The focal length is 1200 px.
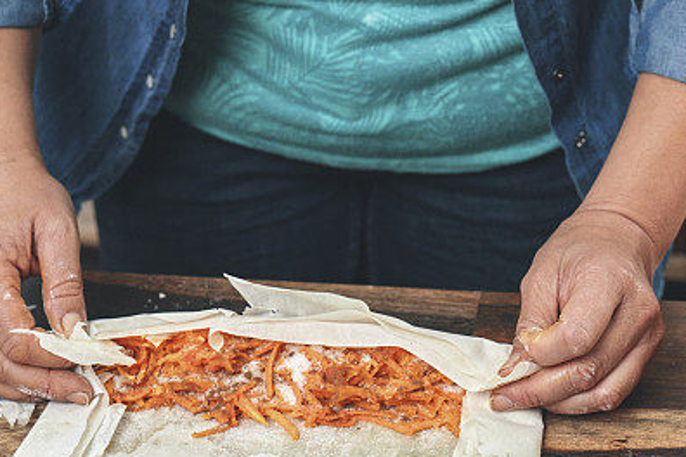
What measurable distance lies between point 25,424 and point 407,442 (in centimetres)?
34

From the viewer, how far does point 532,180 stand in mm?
1480

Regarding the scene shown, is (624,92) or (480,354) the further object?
(624,92)

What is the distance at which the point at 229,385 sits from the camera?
1128 millimetres

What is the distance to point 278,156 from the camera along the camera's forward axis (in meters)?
1.50

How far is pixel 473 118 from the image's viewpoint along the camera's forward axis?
140 cm

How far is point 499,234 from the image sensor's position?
59.3 inches

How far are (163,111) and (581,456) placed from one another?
73cm

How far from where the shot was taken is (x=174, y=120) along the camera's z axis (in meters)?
1.51

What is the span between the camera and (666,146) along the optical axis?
119 centimetres

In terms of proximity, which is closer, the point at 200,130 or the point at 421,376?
the point at 421,376

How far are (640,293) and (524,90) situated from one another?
1.25 feet

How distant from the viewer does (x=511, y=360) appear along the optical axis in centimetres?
107

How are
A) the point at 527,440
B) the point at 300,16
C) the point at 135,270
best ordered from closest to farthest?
the point at 527,440
the point at 300,16
the point at 135,270

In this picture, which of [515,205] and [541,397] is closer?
[541,397]

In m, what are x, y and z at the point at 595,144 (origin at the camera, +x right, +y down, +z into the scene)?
(0.30, -0.10, 1.40)

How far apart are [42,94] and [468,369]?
75cm

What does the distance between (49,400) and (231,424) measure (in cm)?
17

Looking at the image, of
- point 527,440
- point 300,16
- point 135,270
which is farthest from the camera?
point 135,270

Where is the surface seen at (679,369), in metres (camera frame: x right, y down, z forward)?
(0.32, 0.14, 1.13)

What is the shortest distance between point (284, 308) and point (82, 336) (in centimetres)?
21

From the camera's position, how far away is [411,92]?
1.39 metres

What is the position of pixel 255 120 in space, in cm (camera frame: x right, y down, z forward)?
(-10, -13, 144)
